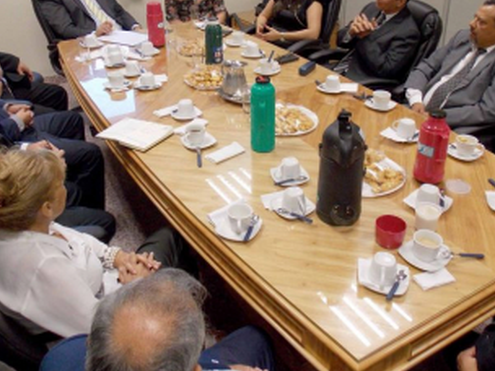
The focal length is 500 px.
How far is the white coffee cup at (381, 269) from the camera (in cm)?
124.2
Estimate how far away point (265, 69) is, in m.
2.60
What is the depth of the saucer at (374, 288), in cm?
126.2
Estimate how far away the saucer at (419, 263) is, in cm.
131.9
